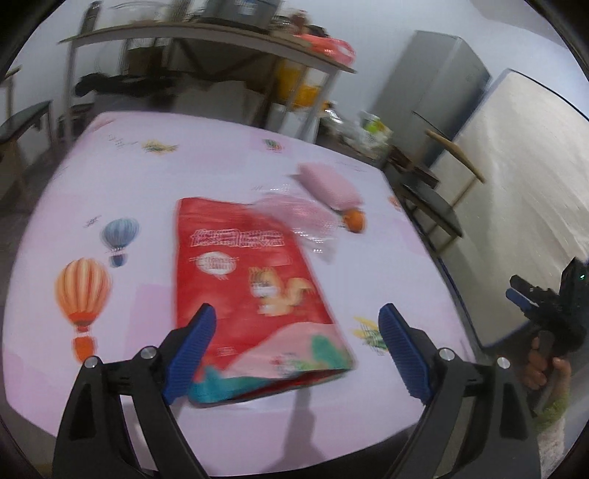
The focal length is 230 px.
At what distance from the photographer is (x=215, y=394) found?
0.117 meters

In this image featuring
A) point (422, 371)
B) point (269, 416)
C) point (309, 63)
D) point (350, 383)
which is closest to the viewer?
point (422, 371)

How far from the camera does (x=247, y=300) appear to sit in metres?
0.183

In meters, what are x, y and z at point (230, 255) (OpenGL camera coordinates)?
(-0.060, -0.007, -0.207)

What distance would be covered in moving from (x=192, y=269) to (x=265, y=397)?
122 millimetres

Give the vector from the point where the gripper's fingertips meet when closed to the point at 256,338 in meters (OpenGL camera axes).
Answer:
(-0.029, -0.032, -0.028)

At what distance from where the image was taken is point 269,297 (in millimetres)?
195

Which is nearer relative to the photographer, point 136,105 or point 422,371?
point 422,371

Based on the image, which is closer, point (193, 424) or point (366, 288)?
point (193, 424)

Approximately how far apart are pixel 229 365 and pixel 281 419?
6.0cm

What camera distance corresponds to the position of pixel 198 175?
0.286m

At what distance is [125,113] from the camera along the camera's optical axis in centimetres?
34.7

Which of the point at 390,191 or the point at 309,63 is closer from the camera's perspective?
the point at 390,191

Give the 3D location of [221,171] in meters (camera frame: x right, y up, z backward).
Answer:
(-0.109, 0.114, -0.312)

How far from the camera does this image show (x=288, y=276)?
221 millimetres

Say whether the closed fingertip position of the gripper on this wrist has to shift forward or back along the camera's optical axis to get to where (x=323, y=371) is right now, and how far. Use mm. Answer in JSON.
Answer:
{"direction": "forward", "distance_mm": 25}

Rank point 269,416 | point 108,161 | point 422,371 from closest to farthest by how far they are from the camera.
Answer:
point 422,371
point 269,416
point 108,161

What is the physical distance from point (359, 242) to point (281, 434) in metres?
0.270

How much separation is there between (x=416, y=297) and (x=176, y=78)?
1.469 m

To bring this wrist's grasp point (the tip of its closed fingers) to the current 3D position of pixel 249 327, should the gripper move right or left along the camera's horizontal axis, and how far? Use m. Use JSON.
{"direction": "left", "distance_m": 0.034}

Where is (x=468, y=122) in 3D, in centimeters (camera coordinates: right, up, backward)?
(142.9, 103.7, -123.0)

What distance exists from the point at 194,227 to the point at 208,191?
0.082 m

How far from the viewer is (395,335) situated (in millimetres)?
90

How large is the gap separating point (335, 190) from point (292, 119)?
1392 millimetres

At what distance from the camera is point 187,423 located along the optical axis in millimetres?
107

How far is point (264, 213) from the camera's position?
10.52 inches

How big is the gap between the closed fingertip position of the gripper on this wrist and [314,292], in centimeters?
9.6
